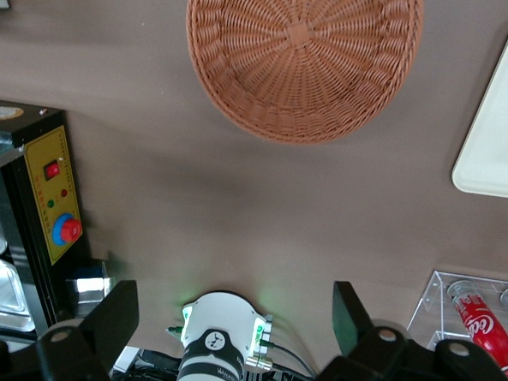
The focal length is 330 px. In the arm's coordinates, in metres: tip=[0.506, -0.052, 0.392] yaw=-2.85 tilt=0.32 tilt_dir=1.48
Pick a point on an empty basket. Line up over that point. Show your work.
Empty basket: at (303, 47)
Where the gripper would land: (283, 102)
Offset right in the picture ~ 0.027 m
Offset up in the picture ~ 0.080 m
Picture right, in the arm's axes = (cos(yaw), sin(yaw)) = (cos(-2.85), sin(-2.85)) = (-0.958, -0.287)
Picture up, in the arm's axes = (-sin(yaw), cos(yaw)) = (0.287, -0.958)
Move = offset right * picture right + offset up * picture up = 0.027 * (-0.958, -0.287) + 0.080 * (0.287, -0.958) = (-0.003, -0.084) m
Target = tip + move = (0.506, -0.052) + (-0.003, -0.084) = (0.503, -0.136) m
Distance to move = sqrt((-0.003)**2 + (-0.084)**2) = 0.084 m
Lined up before moving (within 0.02 m)? 0.084 >= 0.02, so no
